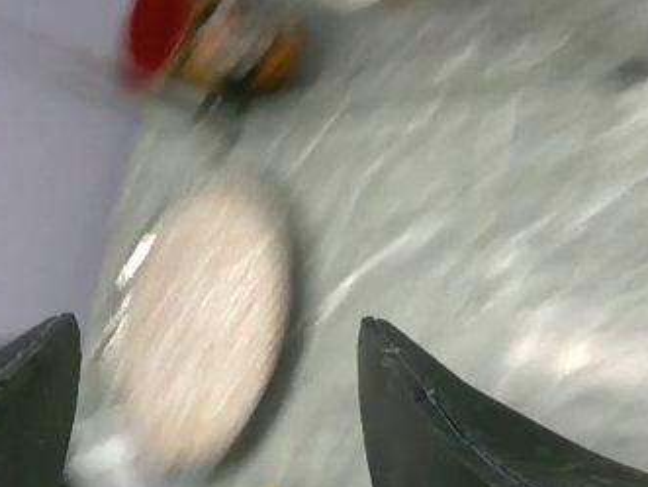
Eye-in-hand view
Query: Looking at this photo, what's the depth of the point at (x=91, y=186)? Reply in plain English.
Result: Roughly 89.7 cm from the viewpoint.
Query: Estimate the real-world distance between the point at (x=517, y=343) and the point at (x=188, y=190). Reply in plain English.
Result: About 40.8 cm, straight-line.
Query: The point at (x=28, y=155) from the point at (x=44, y=122), distance? Reply in plain English.
Result: Just about 4.5 cm.
Query: For the point at (x=28, y=155) and the point at (x=476, y=315), whose distance to the camera is larger? Reply in plain English.
Result: Probably the point at (x=28, y=155).
